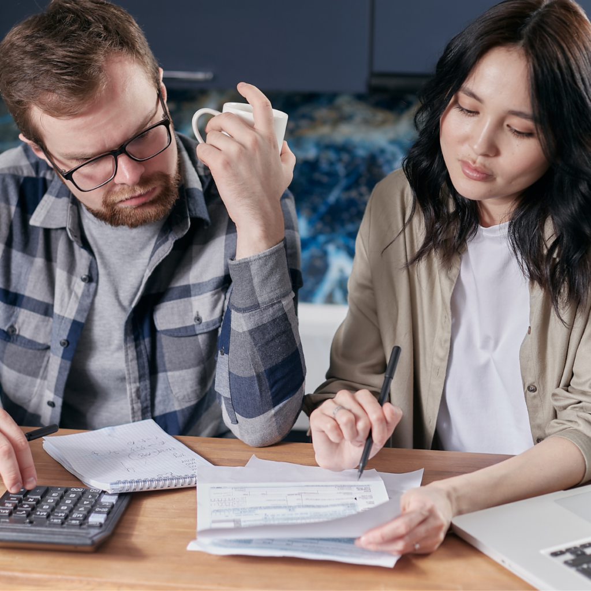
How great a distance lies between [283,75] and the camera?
1.97 m

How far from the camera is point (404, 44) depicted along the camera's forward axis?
1934 mm

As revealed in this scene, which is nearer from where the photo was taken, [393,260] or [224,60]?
[393,260]

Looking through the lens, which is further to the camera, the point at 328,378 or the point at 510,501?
the point at 328,378

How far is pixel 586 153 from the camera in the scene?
2.86 feet

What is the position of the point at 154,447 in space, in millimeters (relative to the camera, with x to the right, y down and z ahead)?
(-227, 245, 879)

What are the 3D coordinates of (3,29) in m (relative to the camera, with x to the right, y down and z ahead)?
(-1.06, -0.96, 1.98)

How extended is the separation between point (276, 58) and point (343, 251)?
0.93 meters

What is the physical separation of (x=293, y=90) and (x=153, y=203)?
1078 millimetres

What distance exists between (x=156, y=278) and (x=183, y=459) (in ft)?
1.52

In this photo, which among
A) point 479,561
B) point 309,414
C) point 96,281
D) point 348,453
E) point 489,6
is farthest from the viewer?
point 489,6

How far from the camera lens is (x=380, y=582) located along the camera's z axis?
1.95 ft

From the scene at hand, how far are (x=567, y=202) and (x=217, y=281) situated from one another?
0.68m

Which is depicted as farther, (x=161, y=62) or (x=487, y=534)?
(x=161, y=62)

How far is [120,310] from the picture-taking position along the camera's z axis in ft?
3.86

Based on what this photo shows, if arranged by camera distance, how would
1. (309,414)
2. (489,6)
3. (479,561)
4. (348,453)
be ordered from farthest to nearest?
(489,6) → (309,414) → (348,453) → (479,561)

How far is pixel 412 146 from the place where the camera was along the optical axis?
3.63 ft

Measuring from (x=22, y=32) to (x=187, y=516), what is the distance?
36.4 inches

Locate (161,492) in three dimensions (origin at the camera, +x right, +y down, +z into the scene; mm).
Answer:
(-185, 271, 755)

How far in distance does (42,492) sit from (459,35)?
0.96m

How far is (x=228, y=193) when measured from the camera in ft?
3.05

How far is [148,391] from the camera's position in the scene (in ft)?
3.87

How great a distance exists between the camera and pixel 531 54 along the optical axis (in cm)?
83
